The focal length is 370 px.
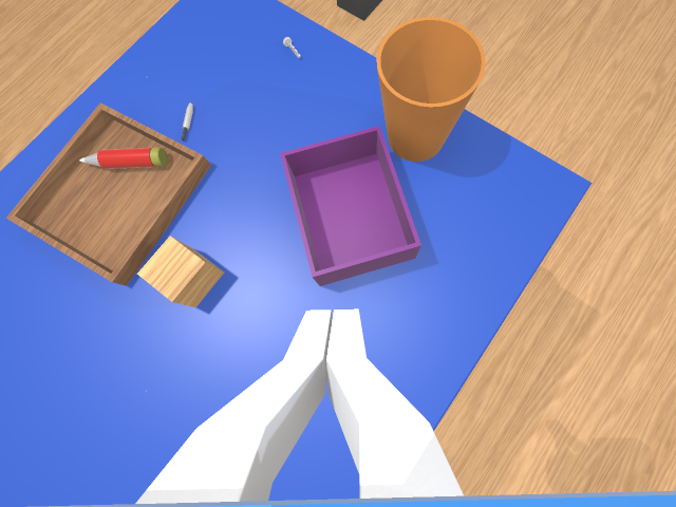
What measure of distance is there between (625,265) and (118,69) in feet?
4.45

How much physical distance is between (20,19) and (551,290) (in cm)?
228.9

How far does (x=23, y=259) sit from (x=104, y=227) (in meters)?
0.08

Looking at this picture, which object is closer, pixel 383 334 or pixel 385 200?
pixel 383 334

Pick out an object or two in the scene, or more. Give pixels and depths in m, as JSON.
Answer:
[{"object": "marker", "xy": [128, 157], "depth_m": 0.376}, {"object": "bolt", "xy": [289, 44], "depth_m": 0.412}, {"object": "cup", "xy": [427, 76], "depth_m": 0.335}, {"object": "block", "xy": [181, 273], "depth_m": 0.318}, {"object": "plug", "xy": [187, 120], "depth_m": 0.399}, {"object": "tray", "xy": [350, 206], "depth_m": 0.359}]

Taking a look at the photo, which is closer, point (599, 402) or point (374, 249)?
point (374, 249)

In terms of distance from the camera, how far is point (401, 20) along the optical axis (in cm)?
141.6

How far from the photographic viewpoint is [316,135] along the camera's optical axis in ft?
1.27

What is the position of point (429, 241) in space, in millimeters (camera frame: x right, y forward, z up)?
(89, 345, 12)

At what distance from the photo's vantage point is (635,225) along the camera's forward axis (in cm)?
112.4

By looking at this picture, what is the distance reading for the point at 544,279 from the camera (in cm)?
111.1

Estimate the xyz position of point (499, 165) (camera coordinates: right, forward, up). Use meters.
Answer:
(0.163, 0.358, 0.089)

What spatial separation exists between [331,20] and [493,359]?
1.38 metres

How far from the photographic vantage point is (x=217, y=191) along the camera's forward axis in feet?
1.25

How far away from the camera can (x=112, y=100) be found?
0.42 m

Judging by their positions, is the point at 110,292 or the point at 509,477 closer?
the point at 110,292

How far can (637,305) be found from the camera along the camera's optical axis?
1062 millimetres

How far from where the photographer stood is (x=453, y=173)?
1.183 ft
